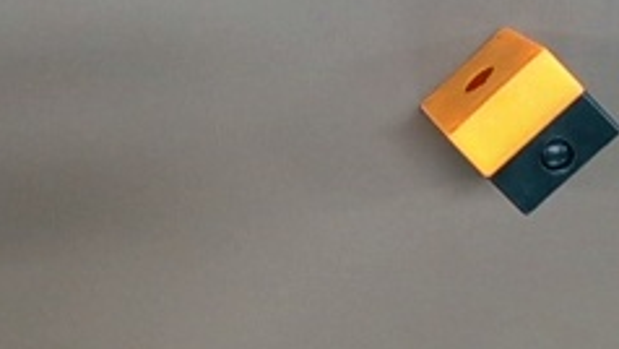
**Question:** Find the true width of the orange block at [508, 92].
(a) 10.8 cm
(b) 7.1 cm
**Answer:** b

